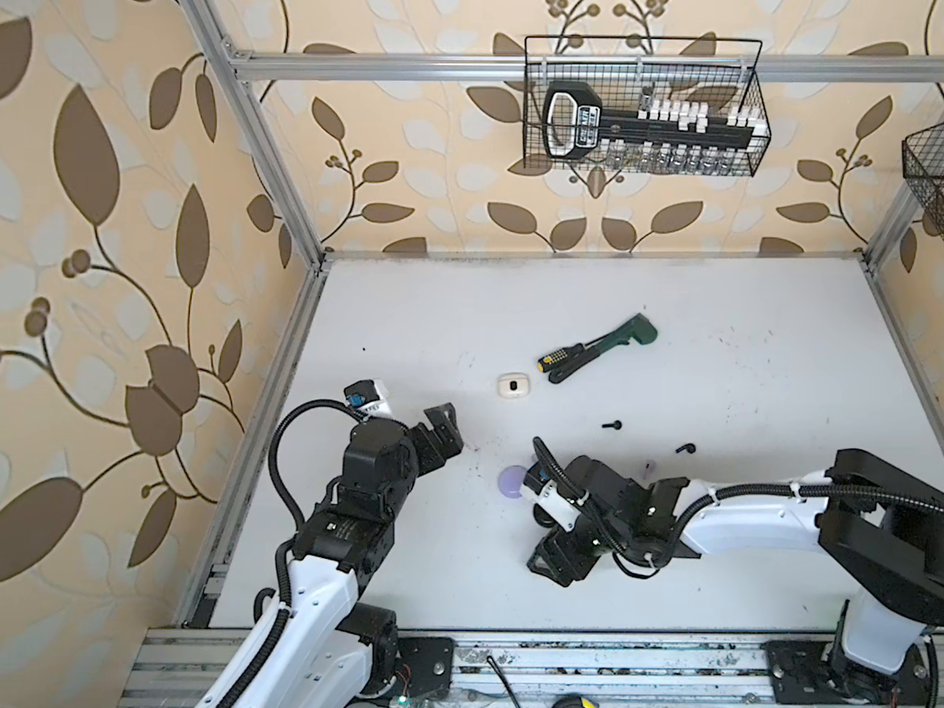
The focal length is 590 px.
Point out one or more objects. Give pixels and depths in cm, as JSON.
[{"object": "green rivet gun tool", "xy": [558, 363], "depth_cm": 103.2}, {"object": "black socket set holder", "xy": [575, 120], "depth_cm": 84.8}]
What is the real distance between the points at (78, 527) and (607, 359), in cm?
76.7
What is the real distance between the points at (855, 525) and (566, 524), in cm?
38.3
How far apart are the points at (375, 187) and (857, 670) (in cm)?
104.8
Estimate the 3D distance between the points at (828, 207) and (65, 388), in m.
1.238
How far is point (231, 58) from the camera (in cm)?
91.8
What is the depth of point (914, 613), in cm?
46.4
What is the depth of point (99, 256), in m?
0.701
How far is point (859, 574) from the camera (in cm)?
45.3
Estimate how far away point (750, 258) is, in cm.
124.3
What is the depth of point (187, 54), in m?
0.875
